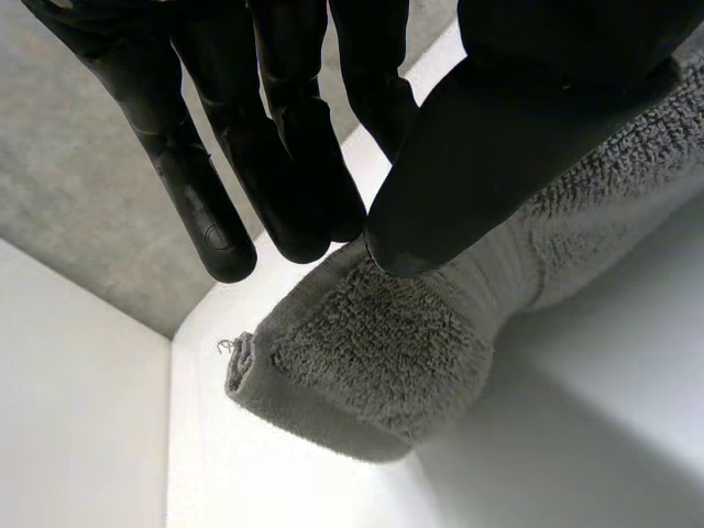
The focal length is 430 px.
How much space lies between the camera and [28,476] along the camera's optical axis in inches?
15.18

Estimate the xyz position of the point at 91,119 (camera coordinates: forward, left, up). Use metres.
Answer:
(0.671, 0.410, 0.233)

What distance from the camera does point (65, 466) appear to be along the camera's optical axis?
0.42 metres

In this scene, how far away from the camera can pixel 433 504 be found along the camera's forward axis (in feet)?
0.80

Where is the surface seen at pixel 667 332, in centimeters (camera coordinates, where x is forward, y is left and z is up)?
(21.4, -15.7, -3.3)

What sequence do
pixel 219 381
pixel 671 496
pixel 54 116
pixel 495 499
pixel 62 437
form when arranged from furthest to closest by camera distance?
pixel 54 116 → pixel 219 381 → pixel 62 437 → pixel 495 499 → pixel 671 496

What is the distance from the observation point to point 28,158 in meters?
0.66

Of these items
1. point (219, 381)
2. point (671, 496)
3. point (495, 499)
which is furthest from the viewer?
point (219, 381)

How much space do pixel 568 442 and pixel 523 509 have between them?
0.132 feet

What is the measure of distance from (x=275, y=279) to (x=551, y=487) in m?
0.48

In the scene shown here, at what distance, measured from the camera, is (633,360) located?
21.8 centimetres

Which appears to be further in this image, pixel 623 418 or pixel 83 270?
pixel 83 270

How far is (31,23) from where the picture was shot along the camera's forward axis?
0.61 metres

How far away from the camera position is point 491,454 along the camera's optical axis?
0.24 metres

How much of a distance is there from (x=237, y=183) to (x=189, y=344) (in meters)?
0.29

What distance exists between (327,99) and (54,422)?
0.64 m

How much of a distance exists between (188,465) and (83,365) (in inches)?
8.59

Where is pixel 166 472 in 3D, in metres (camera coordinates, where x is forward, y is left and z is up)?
(0.496, 0.216, -0.237)

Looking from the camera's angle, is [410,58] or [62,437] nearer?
[62,437]

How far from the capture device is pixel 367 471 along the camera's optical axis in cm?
29.2

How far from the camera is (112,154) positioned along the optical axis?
698 millimetres

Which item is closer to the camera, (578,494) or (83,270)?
(578,494)

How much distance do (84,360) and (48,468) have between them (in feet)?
0.64
